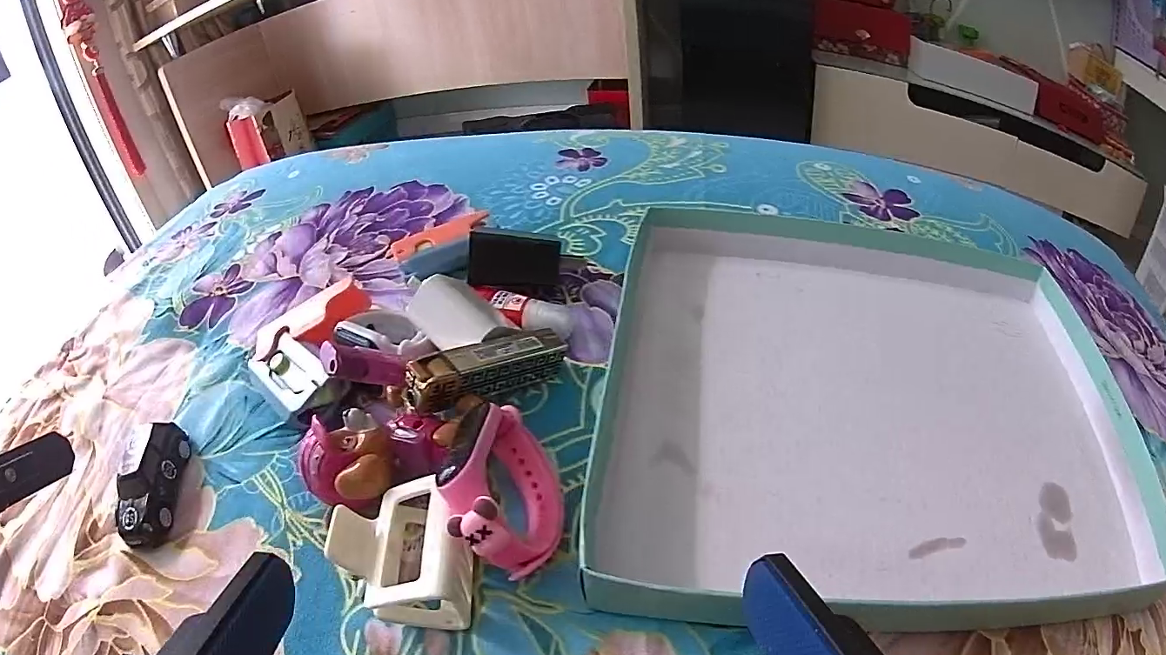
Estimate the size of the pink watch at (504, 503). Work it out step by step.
Physical size ~ 5.5 cm
Edge pixels: (457, 431), (544, 563)
Size in the image = sqrt((544 - 457)**2 + (563 - 431)**2) = 158 px
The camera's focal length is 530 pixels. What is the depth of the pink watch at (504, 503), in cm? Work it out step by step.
Depth = focal length * physical size / size in the image = 530 * 5.5 / 158 = 18.4 cm
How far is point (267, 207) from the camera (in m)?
0.467
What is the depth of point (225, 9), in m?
1.190
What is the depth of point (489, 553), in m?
0.166
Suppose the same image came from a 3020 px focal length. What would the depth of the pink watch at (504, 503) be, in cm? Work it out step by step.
Depth = focal length * physical size / size in the image = 3020 * 5.5 / 158 = 105.1 cm
